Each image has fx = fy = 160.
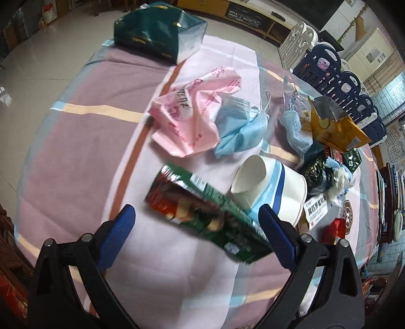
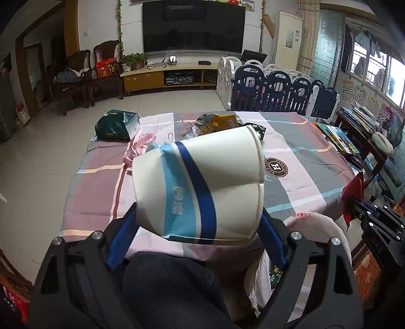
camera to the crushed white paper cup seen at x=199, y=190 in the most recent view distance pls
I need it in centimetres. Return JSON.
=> {"estimate_cm": 9.6}
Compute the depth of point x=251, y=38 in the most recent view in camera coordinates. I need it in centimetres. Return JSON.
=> {"estimate_cm": 200.1}
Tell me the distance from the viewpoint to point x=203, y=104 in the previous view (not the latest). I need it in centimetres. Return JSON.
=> {"estimate_cm": 14.7}
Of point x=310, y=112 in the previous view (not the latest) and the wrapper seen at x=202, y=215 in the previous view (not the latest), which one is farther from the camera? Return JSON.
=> {"estimate": "point x=310, y=112 in the previous view (not the latest)"}
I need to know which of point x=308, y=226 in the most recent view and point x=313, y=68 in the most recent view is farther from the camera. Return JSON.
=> {"estimate": "point x=313, y=68 in the most recent view"}
